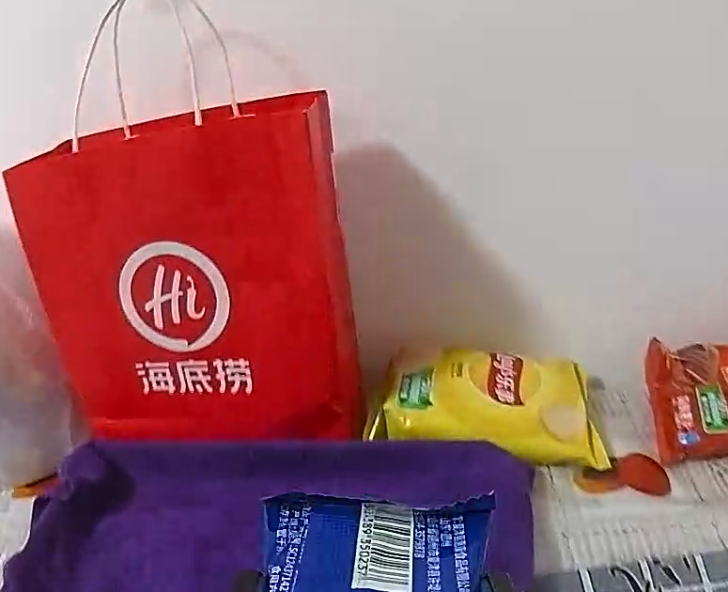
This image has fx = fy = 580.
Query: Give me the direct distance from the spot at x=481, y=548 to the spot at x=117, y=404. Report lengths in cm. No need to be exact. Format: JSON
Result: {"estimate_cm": 39}
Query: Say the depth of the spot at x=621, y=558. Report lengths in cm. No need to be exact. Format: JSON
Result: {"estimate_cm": 33}
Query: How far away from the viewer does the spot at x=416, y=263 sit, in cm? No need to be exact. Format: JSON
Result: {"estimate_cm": 50}
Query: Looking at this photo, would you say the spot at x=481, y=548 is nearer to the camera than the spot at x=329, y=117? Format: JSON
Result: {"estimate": true}
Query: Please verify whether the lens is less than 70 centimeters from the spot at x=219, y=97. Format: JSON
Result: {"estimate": true}
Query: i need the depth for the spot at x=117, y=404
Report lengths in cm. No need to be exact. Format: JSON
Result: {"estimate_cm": 43}
